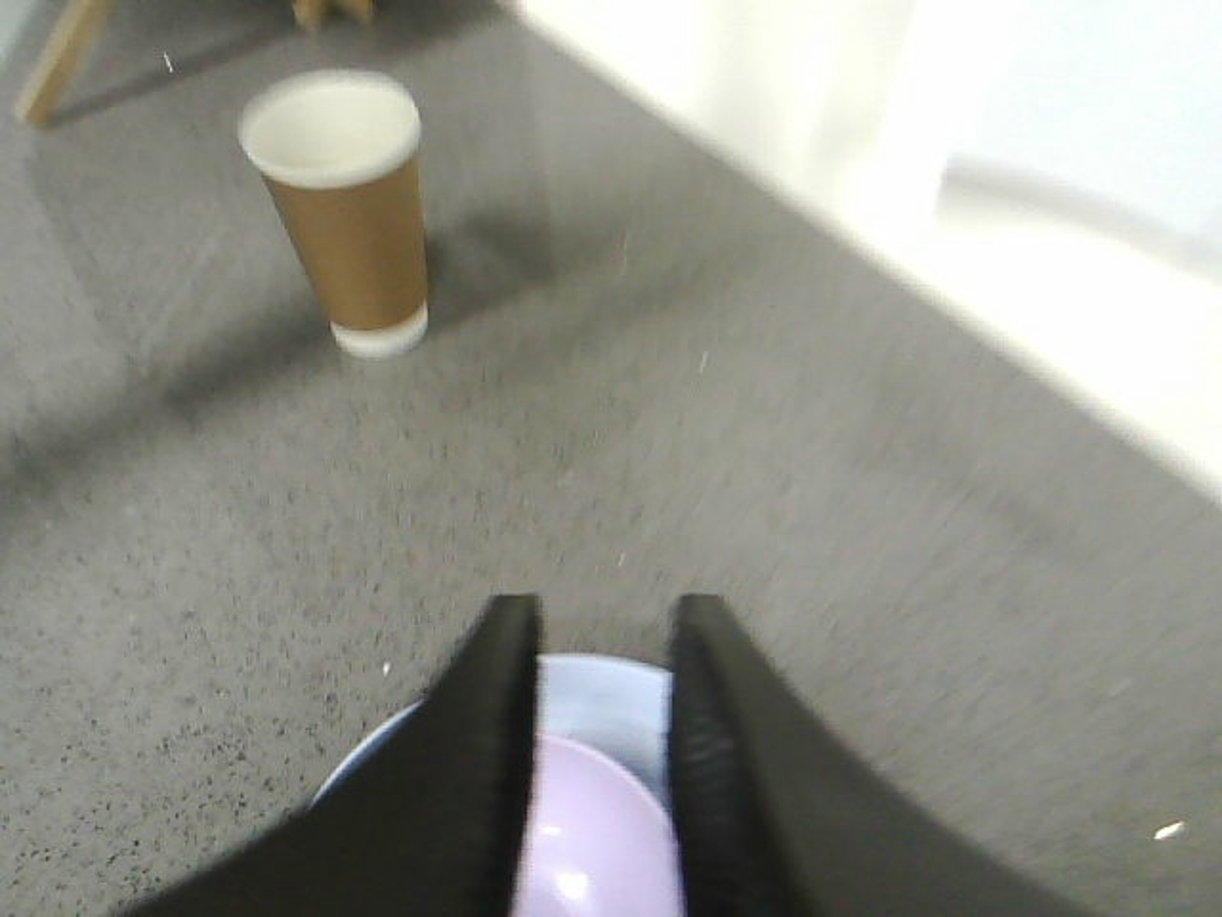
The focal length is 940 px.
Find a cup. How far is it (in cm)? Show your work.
Location: (329, 134)
Opposite edges: (292, 240), (419, 179)
Size in pixels = √((419 - 292)² + (240 - 179)²) = 141 px
Physical size ≈ 7.5 cm
Depth = focal length · physical size / size in pixels = 940 · 7.5 / 141 = 50.0 cm
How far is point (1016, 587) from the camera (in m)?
0.48
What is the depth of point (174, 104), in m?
0.74
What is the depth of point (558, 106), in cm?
75.9
